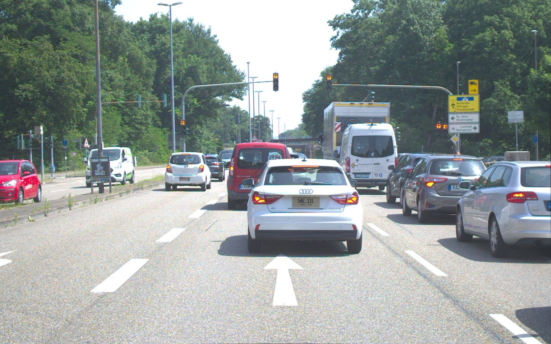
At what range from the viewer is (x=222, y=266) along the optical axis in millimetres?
12986

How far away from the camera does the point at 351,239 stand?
46.4 feet

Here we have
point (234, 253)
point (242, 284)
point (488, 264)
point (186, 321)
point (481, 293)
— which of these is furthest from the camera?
point (234, 253)

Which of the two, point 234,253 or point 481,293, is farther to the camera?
point 234,253

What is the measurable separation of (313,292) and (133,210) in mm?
14541

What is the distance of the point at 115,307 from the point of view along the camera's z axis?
948cm

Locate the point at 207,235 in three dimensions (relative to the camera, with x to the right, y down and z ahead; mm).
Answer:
(-1197, 1199, 17649)

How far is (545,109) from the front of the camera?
62.6 metres

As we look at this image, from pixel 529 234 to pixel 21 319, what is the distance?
753cm

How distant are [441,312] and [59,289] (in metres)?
4.17

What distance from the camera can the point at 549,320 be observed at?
8962 mm

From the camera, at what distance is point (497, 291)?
10.8m

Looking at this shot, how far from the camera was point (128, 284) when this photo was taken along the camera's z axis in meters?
11.2

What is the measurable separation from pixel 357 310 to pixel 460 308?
40.6 inches

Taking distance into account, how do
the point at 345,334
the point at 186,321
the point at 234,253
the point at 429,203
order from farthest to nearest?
the point at 429,203 > the point at 234,253 > the point at 186,321 > the point at 345,334

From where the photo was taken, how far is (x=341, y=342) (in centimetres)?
782

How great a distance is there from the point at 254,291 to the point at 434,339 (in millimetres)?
3137

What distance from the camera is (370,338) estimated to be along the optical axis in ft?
26.2

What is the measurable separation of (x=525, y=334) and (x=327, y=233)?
5.97 meters

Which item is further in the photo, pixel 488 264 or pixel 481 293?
pixel 488 264

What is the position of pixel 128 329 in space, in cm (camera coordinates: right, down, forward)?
(-124, 136, 839)

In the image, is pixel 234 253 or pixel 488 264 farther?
pixel 234 253

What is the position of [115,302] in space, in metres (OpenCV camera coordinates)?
(-1.59, 1.33, 9.86)
